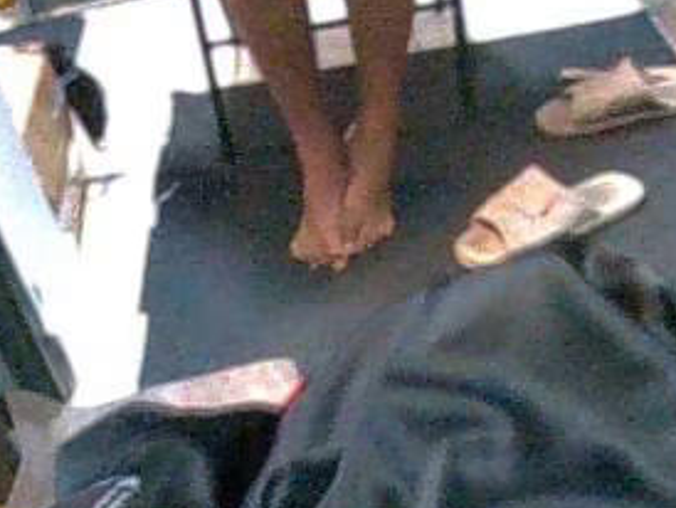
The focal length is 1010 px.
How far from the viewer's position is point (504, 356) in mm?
351

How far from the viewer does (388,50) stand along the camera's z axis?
4.441 feet

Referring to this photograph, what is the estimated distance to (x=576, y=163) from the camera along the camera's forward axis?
1467 mm

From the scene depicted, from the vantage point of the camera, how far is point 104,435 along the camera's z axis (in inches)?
13.34

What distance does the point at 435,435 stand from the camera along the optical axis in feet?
1.080

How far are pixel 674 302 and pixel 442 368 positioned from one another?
3.32 inches

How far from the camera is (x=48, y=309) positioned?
121.9 centimetres

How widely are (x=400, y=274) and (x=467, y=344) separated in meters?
0.968

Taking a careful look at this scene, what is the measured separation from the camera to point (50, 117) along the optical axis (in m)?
1.478

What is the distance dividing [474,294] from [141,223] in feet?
3.928

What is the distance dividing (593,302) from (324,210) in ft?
3.416

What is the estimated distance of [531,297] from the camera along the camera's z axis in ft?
1.188

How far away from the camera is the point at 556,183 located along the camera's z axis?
4.404 feet

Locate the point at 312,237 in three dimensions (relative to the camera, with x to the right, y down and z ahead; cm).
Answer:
(-3.6, -1.9, 138.1)

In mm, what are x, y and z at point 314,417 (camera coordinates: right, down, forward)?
(-9, 60, 359)

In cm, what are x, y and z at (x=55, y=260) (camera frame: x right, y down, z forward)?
(-36.2, 0.9, 128.4)

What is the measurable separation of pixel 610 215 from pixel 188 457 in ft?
3.536

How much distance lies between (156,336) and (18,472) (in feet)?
0.883
